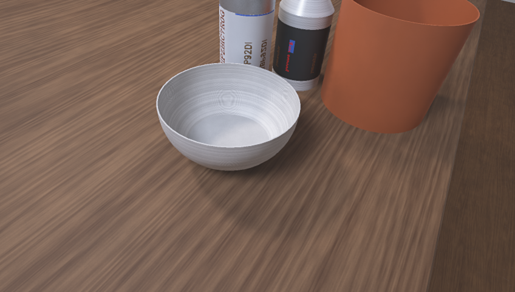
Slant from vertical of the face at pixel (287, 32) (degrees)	0
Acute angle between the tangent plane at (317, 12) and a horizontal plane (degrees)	55
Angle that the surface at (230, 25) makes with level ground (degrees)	90
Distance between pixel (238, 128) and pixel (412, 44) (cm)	18.4
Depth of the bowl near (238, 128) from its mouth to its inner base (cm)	5.1
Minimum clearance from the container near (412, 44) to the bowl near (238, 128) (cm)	7.0
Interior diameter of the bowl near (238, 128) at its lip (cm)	12.8
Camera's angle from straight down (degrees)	47
